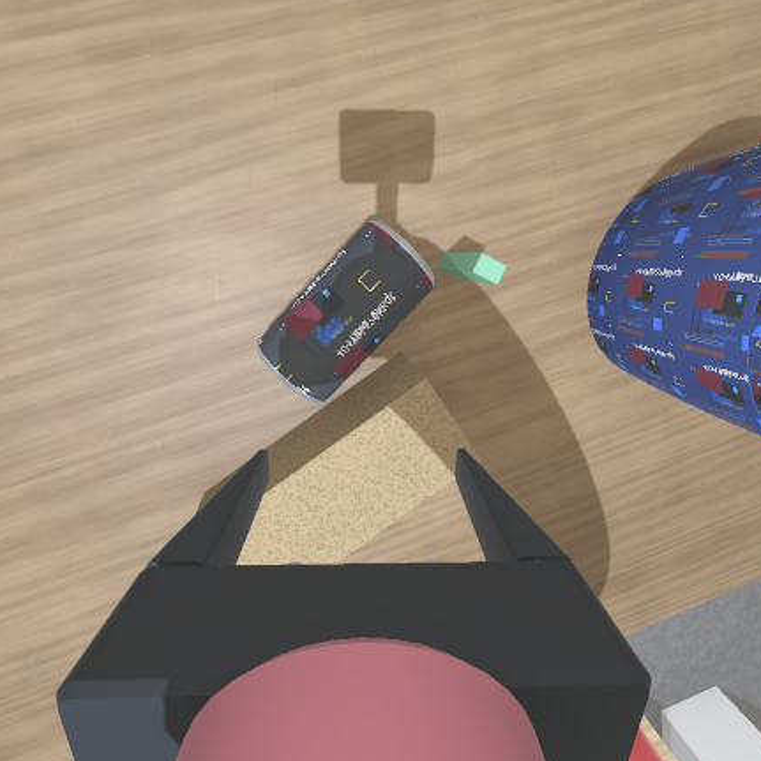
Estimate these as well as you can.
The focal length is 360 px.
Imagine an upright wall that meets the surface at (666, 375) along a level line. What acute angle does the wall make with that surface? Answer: 5 deg.
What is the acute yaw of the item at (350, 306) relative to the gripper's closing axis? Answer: 46 deg.
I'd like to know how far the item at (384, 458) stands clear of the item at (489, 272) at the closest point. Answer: 8 centimetres.
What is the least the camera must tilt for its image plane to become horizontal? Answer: 22 deg.
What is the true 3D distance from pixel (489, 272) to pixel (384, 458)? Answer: 15 centimetres.
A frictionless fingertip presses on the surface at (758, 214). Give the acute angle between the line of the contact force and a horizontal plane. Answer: 1 deg.
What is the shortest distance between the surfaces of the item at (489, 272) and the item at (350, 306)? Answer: 2 centimetres.
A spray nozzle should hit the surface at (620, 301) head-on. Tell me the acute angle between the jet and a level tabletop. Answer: 6 deg.
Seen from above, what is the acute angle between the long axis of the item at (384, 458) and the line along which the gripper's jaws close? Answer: 35 deg.
